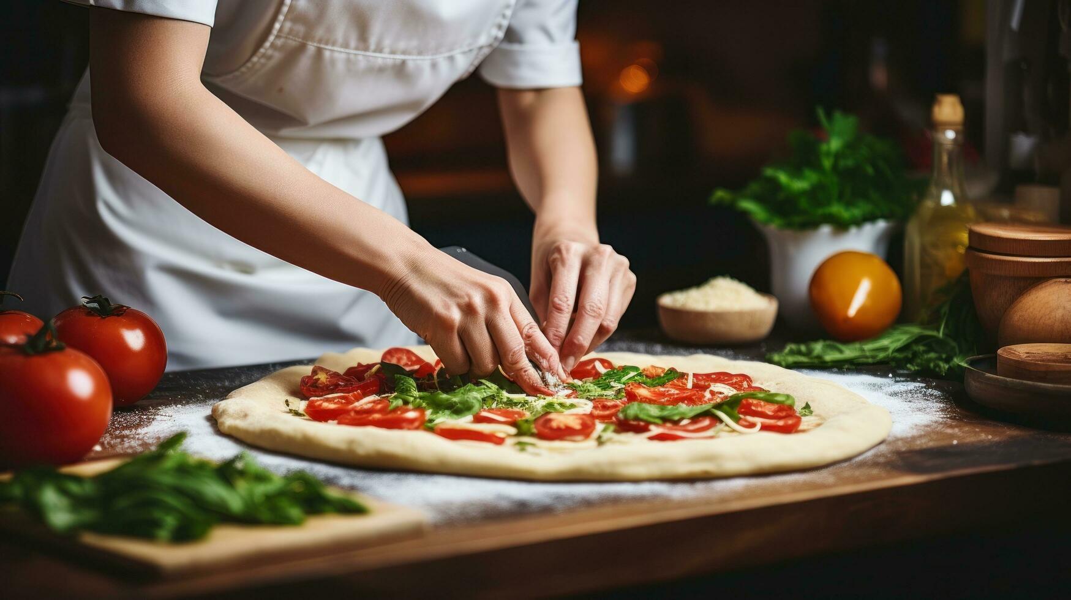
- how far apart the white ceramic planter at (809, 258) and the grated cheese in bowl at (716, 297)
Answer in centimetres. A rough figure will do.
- roughly 10 cm
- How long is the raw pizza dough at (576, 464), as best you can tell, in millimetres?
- roughly 426 mm
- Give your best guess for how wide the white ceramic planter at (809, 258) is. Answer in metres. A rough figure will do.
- roughly 0.12 m
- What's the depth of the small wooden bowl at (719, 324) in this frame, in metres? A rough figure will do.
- roughly 1.30 m
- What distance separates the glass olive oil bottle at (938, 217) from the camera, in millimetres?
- roughly 1284 mm
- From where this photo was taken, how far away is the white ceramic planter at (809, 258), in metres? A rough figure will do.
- roughly 1.37 m
